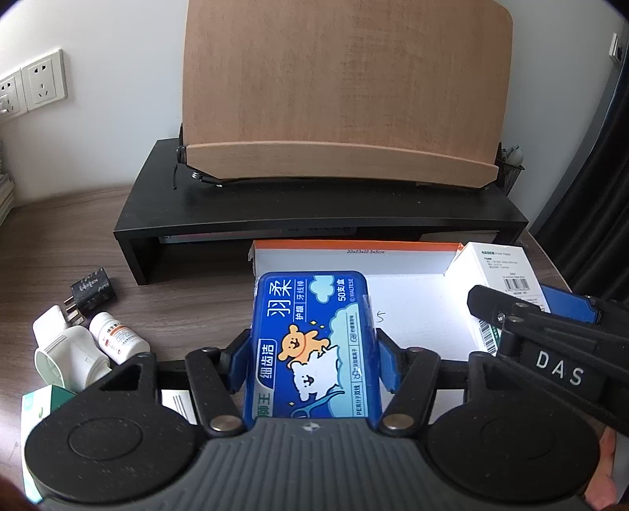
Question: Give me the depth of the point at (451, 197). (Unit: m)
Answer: around 0.316 m

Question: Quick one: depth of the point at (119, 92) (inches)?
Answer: around 11.2 in

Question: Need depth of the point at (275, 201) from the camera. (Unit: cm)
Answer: around 26.3 cm

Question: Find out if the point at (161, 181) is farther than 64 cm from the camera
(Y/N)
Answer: N

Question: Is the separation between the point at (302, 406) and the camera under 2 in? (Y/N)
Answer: N

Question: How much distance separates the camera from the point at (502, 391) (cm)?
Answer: around 6.4 cm

